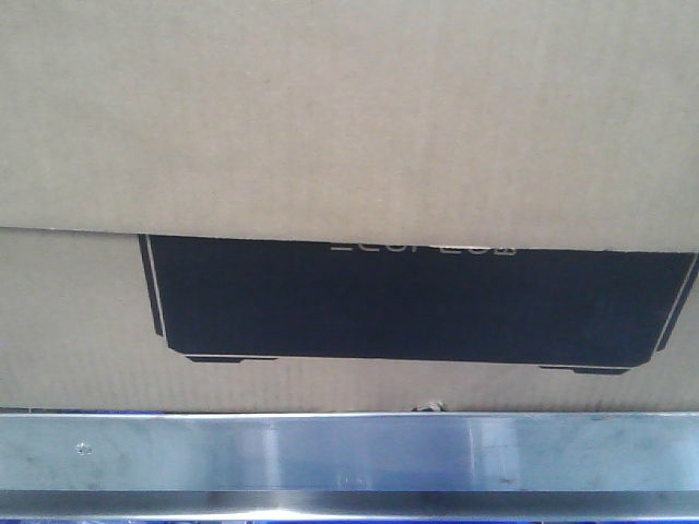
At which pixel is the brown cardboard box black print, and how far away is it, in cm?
(218, 240), 24.0 cm
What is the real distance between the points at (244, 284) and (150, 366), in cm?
7.4
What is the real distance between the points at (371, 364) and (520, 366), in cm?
7.7
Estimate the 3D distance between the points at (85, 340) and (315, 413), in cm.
12.4
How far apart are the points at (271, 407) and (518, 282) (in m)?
0.146
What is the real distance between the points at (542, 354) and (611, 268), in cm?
5.6
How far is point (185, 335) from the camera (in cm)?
26.7
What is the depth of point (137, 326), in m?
0.263
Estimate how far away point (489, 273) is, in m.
0.248
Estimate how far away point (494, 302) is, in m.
0.257
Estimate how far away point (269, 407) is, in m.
0.293
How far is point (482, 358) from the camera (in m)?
0.275
